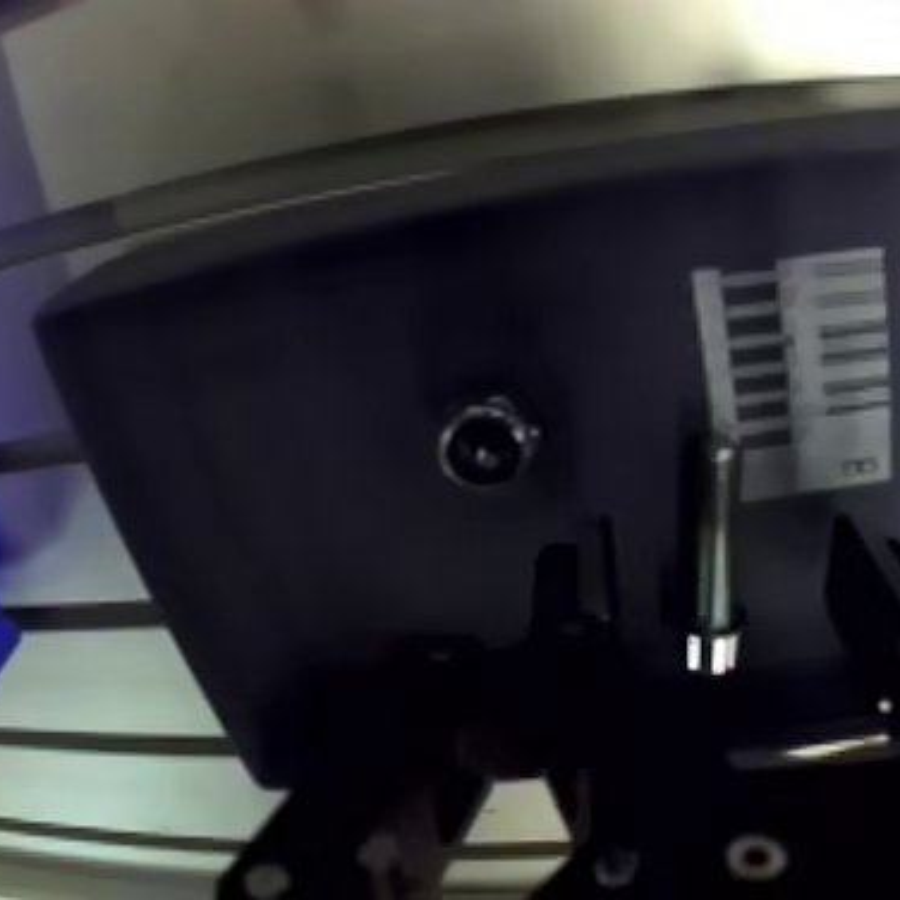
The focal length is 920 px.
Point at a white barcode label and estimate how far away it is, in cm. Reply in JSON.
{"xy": [793, 317], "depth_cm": 16.4}
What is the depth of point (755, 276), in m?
0.16
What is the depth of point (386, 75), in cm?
15.2
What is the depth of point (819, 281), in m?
0.16
